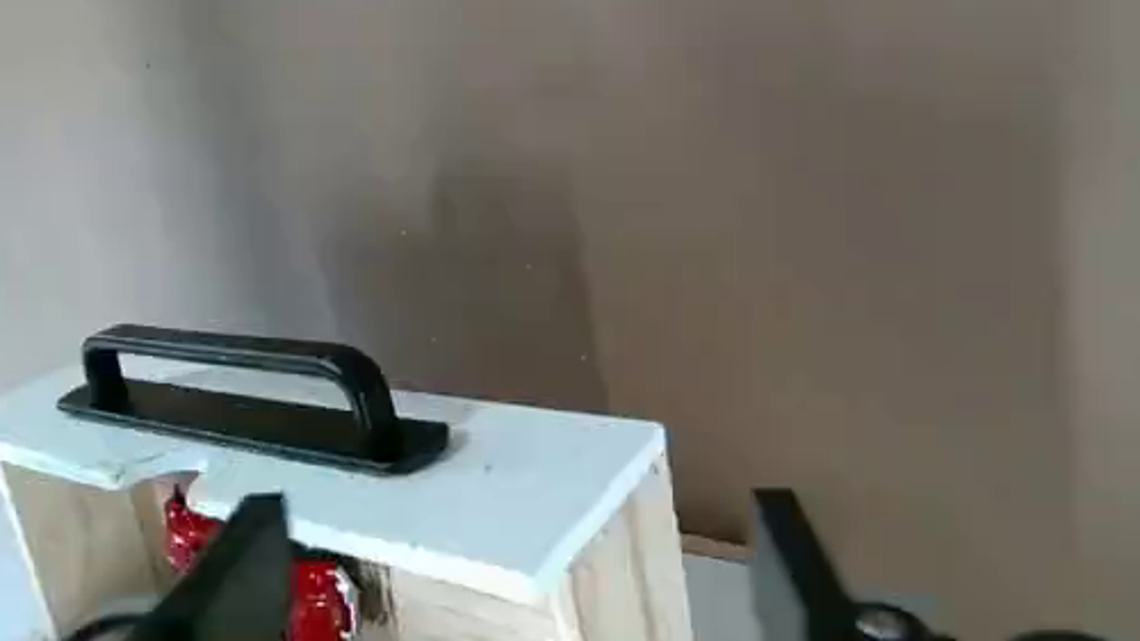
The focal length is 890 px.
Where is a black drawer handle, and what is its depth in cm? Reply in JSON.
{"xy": [368, 436], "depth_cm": 28.0}
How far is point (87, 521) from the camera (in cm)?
45.0
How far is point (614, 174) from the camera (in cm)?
39.0
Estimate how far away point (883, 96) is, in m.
0.321
